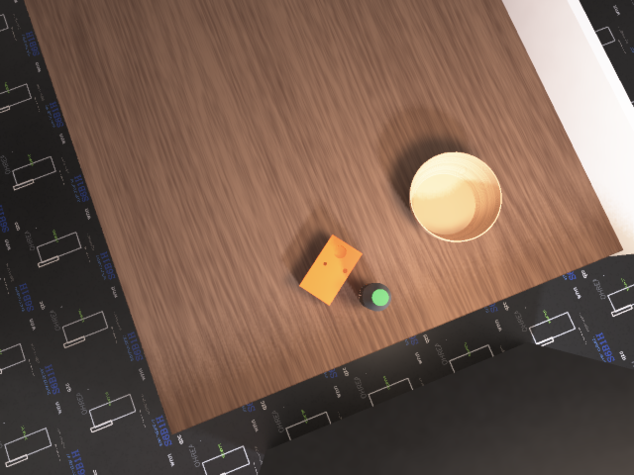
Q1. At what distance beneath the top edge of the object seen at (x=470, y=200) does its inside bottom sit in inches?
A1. 3.1

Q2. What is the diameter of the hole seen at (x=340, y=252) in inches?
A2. 1.0

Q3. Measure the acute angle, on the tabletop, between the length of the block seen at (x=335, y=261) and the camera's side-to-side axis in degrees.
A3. 57

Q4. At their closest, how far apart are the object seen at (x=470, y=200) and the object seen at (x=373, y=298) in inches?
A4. 5.4

